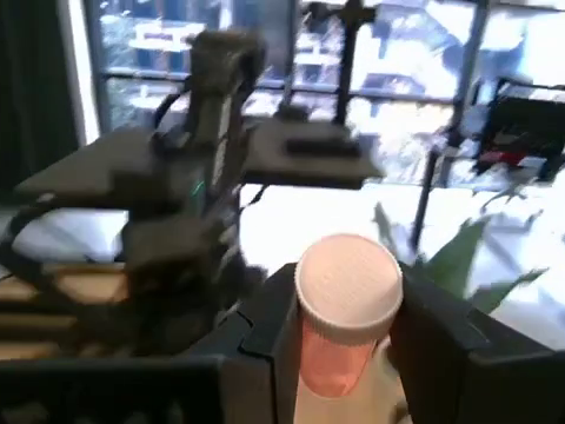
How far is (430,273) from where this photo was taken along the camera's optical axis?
37.8 centimetres

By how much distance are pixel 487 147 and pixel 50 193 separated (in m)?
2.020

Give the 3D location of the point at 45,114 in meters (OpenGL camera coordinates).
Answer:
(-1.587, 0.653, -2.663)

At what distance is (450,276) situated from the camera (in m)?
0.380

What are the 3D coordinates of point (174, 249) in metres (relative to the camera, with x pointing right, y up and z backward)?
(-0.077, -0.027, -0.281)

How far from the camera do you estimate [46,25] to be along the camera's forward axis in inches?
101.92

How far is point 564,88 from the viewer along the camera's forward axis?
6.085 ft

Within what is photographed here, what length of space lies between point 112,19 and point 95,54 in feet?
1.047

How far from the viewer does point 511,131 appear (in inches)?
76.81

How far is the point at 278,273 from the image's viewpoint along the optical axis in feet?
0.321

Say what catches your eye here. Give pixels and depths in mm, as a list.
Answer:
- pink bottle [346,309]: 83 mm

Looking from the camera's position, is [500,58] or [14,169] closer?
[14,169]

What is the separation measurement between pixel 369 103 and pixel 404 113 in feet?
1.118

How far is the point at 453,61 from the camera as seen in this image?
10.363 ft

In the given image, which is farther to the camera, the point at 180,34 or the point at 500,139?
the point at 180,34

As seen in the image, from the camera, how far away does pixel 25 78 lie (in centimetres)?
247.3

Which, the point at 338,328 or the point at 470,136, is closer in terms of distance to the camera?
the point at 338,328

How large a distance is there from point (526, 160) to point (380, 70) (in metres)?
1.594
